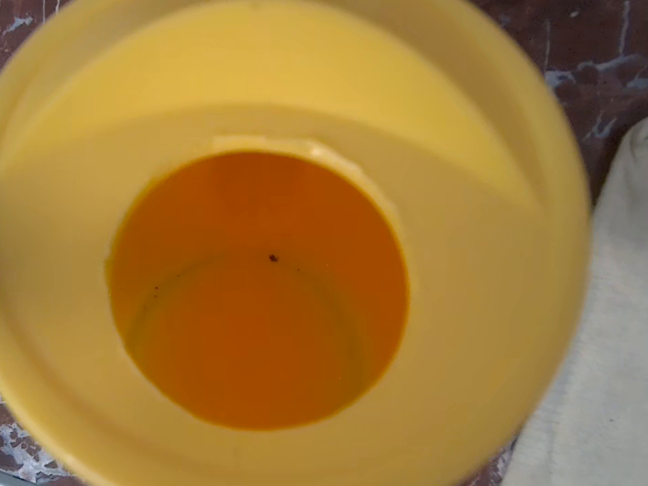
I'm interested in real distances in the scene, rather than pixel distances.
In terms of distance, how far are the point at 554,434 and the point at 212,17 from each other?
24.9cm

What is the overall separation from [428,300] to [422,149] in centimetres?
2.1

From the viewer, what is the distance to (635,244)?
245 mm

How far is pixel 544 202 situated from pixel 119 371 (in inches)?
2.48

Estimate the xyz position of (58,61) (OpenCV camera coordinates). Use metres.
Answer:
(-0.043, -0.028, 0.071)

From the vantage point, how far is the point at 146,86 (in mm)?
71

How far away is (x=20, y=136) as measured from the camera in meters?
0.065

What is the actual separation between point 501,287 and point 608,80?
8.52 inches

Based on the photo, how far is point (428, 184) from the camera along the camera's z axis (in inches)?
2.93

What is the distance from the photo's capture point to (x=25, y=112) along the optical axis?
0.067 m

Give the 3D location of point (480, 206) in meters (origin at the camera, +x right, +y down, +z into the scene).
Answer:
(0.021, -0.004, 0.074)

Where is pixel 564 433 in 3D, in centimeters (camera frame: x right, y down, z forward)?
(11.3, 8.8, 25.1)

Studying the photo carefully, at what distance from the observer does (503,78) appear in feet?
0.270

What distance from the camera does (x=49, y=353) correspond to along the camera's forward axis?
0.054 meters

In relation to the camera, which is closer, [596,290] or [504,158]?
[504,158]

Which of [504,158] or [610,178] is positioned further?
[610,178]

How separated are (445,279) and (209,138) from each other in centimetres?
3.9

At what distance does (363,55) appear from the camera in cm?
7.7

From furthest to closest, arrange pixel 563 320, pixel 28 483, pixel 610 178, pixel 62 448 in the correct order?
pixel 28 483, pixel 610 178, pixel 563 320, pixel 62 448

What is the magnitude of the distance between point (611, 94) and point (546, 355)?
0.718 ft

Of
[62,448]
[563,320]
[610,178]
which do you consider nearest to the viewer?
[62,448]

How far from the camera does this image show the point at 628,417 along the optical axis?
0.816 feet

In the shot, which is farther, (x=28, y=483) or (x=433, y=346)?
(x=28, y=483)
